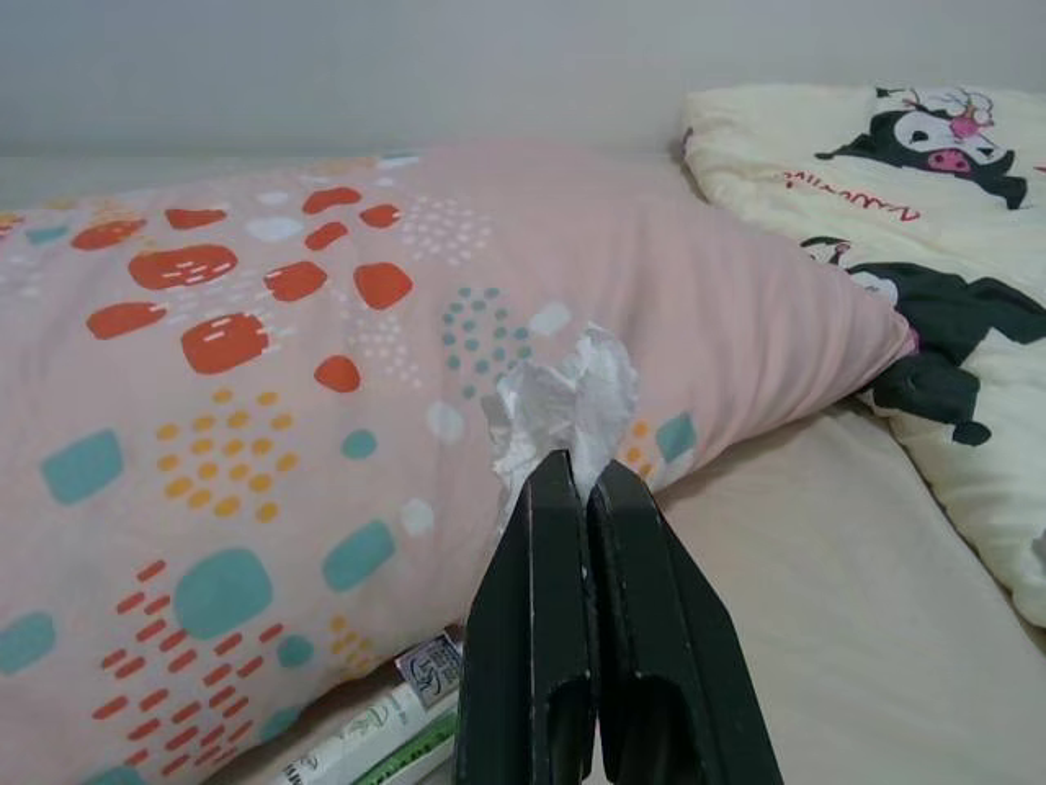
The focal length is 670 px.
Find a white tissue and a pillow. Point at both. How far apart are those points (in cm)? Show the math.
White tissue: pixel (576, 408), depth ≈ 11.1 cm
Pillow: pixel (252, 363), depth ≈ 28.5 cm
Difference across the image ≈ 12.7 cm
Depth difference = 28.5 - 11.1 = 17.4 cm
Distance = sqrt(difference across the image^2 + depth difference^2) = sqrt(12.7^2 + 17.4^2) = 21.5 cm
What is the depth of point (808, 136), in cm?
79.6
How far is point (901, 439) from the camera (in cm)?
43.0
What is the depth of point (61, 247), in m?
0.324
